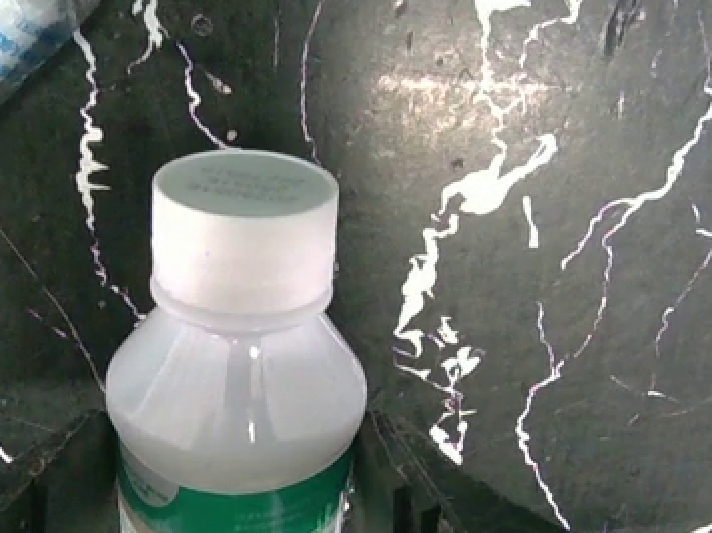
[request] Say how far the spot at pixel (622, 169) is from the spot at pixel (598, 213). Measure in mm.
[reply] 9mm
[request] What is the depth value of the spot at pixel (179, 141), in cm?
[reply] 14.1cm
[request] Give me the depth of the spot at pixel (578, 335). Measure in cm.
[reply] 17.3cm
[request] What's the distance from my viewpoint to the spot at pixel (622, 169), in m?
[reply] 0.156m
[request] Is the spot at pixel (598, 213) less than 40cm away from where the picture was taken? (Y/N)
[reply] Y
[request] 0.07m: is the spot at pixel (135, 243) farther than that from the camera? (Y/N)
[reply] Y
